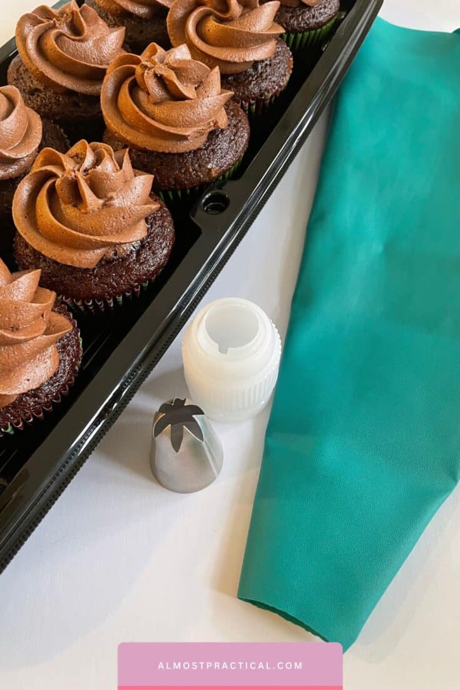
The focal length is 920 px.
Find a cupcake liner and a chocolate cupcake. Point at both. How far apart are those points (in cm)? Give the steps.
Cupcake liner: at (107, 302), depth ≈ 40.8 cm
Chocolate cupcake: at (90, 225), depth ≈ 38.3 cm
Difference across the image ≈ 3.1 cm
Depth difference = 40.8 - 38.3 = 2.5 cm
Total distance = √(difference across the image² + depth difference²) = √(3.1² + 2.5²) = 4.0 cm
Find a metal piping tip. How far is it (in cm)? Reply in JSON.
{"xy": [184, 447], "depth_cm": 37.6}
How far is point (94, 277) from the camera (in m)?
0.399
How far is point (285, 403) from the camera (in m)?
0.409
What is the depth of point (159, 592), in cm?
37.5
